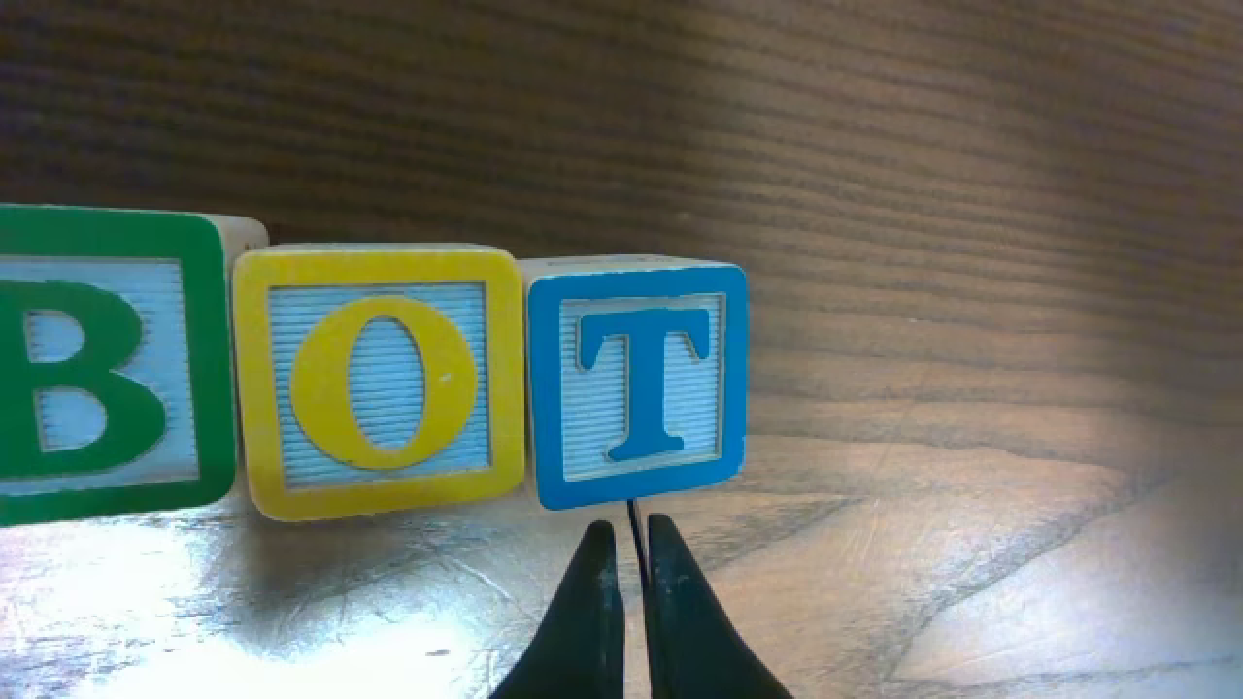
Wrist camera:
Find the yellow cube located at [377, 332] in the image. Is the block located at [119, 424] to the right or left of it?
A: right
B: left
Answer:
B
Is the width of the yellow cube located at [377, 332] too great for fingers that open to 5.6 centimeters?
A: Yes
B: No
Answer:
B
